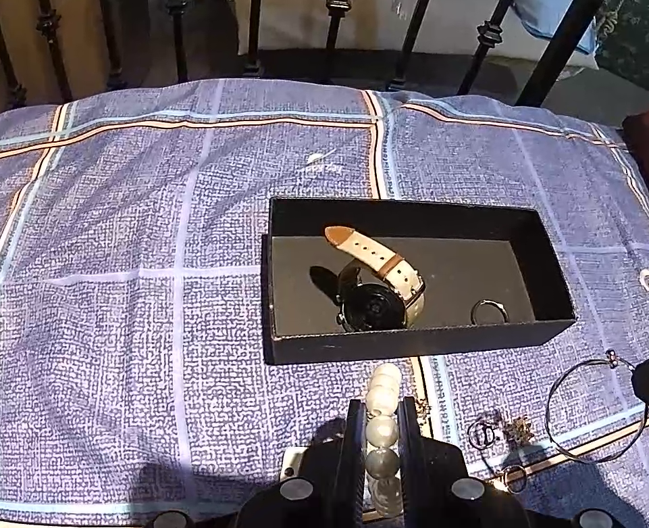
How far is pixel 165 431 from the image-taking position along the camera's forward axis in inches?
8.43

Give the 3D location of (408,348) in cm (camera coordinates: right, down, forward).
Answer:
(5.2, 5.2, 24.8)

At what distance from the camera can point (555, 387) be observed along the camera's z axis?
0.837 feet

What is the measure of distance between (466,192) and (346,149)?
0.365ft

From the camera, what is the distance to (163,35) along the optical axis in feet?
4.056

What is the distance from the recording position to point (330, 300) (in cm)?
27.5

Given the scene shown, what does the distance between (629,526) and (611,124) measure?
1.839 m

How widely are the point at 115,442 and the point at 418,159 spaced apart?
1.055 ft

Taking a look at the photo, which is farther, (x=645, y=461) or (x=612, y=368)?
(x=612, y=368)

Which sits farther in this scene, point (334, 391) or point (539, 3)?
point (539, 3)

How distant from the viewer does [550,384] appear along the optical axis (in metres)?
0.257

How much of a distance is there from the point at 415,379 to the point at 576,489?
14.0cm

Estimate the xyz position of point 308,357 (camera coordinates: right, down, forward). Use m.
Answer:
(-0.010, 0.055, 0.241)

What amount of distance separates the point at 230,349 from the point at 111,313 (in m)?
0.086

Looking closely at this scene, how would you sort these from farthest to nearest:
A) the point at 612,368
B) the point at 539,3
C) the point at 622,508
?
the point at 539,3 → the point at 612,368 → the point at 622,508

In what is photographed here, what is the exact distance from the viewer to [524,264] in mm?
304

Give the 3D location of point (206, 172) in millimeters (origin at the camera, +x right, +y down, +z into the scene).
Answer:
(-92, -71, 308)

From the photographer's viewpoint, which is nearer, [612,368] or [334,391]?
[334,391]

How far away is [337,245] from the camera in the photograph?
237 mm

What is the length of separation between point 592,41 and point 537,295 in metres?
1.158

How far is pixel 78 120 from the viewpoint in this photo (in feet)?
1.099

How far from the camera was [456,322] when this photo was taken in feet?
0.910

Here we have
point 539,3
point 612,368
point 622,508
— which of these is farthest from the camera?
point 539,3
